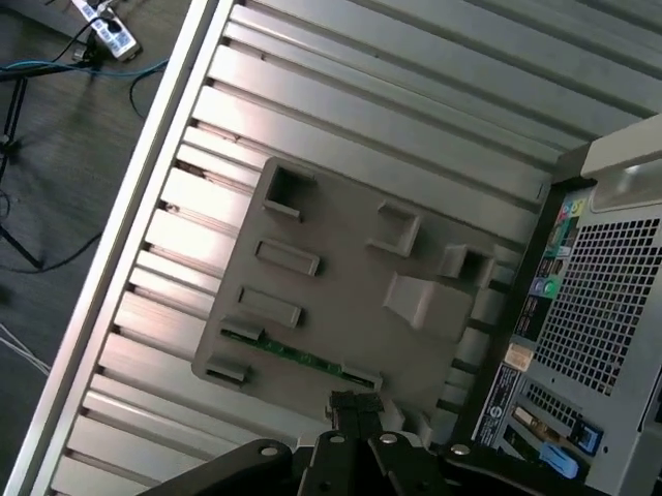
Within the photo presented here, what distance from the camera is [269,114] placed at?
0.369 m

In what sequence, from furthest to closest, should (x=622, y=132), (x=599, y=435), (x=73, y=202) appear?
1. (x=73, y=202)
2. (x=622, y=132)
3. (x=599, y=435)

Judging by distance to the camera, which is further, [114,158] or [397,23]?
[114,158]

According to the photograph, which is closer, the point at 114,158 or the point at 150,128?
the point at 150,128

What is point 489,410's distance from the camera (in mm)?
356

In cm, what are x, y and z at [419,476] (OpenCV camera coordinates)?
(2.2, 5.3, 9.7)

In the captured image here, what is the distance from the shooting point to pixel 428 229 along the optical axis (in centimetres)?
36.5

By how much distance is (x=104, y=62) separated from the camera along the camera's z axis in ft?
3.856

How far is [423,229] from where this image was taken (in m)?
0.365

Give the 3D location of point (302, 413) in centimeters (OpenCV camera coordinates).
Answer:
(-2.4, 14.2, 36.3)

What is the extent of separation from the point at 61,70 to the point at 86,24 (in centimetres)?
14.6

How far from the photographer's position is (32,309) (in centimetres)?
118.9

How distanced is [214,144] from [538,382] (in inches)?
12.97

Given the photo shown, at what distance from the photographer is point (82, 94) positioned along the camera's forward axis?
3.849ft

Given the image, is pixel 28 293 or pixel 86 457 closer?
pixel 86 457

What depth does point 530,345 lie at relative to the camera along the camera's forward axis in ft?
1.063

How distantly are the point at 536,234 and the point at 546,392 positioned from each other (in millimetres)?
136

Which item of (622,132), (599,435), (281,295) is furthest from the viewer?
(281,295)

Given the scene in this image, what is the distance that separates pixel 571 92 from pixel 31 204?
1353 mm

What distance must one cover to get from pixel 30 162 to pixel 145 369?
3.707 feet

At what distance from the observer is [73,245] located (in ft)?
3.882

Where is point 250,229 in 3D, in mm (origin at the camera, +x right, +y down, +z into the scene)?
(-69, -21, 361)

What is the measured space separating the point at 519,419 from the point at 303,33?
0.375m
